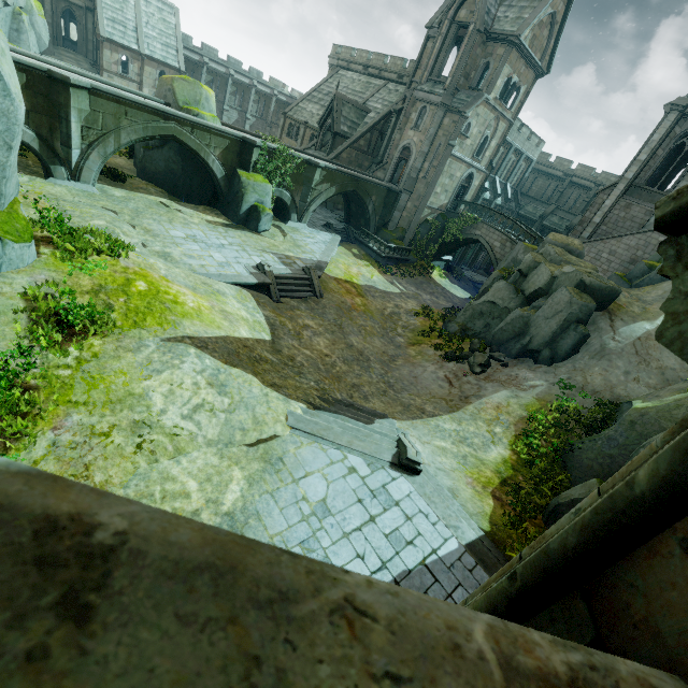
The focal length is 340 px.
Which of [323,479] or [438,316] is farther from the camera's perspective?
[438,316]

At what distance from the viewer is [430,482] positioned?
33.4ft

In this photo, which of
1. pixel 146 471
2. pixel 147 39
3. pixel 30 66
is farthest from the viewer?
pixel 147 39

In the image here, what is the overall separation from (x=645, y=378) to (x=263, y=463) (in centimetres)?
1680

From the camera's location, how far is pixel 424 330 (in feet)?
72.6

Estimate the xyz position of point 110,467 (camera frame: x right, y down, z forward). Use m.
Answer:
(-4.80, 2.53, 7.06)

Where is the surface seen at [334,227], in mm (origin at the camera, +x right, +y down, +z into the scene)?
(-852, -10882, 32094)

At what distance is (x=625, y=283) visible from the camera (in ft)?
73.0

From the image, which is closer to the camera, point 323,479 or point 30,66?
point 323,479

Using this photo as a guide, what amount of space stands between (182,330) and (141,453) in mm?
4008

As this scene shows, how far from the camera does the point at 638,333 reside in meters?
16.7

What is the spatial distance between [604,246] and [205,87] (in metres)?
30.2

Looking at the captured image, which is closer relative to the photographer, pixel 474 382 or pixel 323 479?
pixel 323 479

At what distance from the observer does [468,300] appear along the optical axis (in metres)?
33.4

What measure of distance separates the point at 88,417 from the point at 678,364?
73.2ft

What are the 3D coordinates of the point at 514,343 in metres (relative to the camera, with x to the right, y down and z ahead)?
(9.04, -0.03, 18.25)

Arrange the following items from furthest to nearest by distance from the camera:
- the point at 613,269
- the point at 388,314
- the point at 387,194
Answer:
the point at 387,194 → the point at 613,269 → the point at 388,314

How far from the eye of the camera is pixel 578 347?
16609 millimetres

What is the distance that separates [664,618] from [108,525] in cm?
92

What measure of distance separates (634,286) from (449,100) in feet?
68.0

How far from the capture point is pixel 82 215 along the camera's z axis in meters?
15.5

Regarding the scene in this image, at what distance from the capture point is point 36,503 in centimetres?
43

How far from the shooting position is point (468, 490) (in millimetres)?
11273
